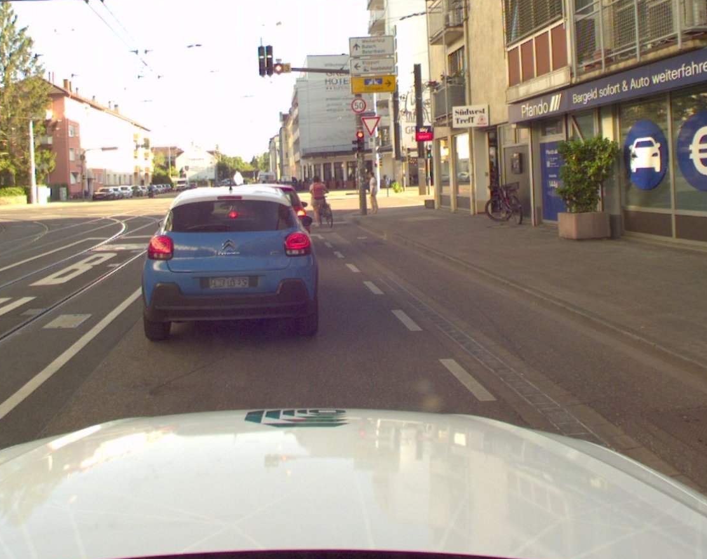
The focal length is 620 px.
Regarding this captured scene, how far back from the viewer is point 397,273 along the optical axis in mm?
10086

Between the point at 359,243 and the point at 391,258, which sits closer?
the point at 391,258

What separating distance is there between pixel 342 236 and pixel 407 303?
358 inches

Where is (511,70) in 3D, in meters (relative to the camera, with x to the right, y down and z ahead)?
(3.67, -4.86, 14.37)

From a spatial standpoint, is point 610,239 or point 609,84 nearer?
point 609,84

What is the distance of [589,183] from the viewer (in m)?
11.8

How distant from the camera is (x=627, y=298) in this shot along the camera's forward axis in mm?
7100

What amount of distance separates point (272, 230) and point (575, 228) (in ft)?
25.3

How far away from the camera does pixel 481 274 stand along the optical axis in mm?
9354

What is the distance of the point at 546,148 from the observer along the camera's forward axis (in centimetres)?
1456

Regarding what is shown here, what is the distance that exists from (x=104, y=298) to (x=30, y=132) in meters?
56.8

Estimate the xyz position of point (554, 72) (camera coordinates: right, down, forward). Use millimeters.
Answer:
(3972, -4078, 12255)

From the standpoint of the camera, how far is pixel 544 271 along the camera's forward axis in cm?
882

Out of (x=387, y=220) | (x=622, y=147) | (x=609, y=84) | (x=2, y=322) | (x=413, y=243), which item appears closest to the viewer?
(x=2, y=322)

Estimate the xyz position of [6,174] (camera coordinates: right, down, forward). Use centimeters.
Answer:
(-3558, -1042, 5885)

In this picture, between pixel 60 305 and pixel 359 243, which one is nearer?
pixel 60 305

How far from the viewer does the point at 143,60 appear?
17.8 meters

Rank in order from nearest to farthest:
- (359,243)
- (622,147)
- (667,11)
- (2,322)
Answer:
(2,322) < (667,11) < (622,147) < (359,243)

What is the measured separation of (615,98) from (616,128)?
3.94 ft

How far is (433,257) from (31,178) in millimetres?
55825

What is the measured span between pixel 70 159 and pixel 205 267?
69.5 meters

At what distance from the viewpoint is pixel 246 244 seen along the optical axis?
18.6 feet

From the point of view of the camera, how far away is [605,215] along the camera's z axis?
1181 centimetres
